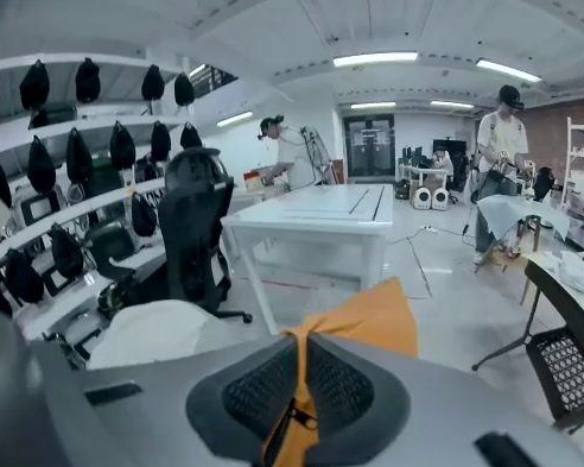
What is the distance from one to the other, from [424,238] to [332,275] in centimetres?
200.9

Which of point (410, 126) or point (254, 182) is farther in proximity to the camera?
point (410, 126)

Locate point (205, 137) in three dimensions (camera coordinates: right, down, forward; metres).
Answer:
(-2.591, -2.897, 4.850)

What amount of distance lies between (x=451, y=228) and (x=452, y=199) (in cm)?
182.2

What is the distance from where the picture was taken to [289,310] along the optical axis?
1228mm

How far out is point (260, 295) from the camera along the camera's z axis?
0.825 metres

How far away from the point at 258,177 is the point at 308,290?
135.6 cm

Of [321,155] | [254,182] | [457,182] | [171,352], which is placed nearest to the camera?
[171,352]

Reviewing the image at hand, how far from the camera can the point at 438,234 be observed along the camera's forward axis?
1951 millimetres

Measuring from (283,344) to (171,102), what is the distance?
2102mm

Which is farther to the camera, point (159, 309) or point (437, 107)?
point (437, 107)

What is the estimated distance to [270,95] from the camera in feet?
12.824

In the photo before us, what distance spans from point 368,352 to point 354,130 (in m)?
6.071

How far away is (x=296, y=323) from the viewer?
1.103 metres

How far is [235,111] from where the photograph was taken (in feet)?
13.807

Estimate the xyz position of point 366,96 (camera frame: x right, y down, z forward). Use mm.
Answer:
(1986, -3840, 4126)

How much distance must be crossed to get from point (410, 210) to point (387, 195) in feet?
9.622

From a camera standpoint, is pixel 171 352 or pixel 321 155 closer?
pixel 171 352

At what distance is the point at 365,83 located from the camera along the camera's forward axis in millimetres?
3526

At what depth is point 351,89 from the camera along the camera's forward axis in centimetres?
394.9

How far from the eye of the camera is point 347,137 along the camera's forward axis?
502.3 centimetres

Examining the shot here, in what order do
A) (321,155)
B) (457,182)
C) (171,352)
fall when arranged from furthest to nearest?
(457,182) → (321,155) → (171,352)

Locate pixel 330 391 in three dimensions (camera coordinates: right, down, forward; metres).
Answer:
(0.019, 0.083, 0.073)
